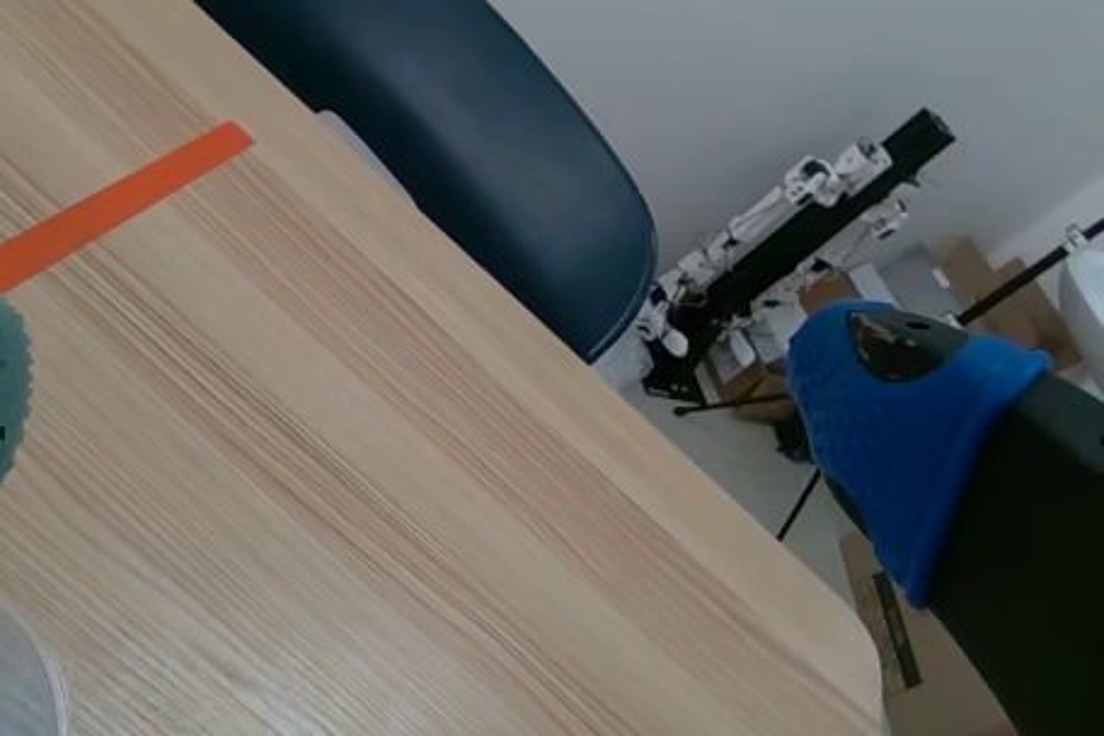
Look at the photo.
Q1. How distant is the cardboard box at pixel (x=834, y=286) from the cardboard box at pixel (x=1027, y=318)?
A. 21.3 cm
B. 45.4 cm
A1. B

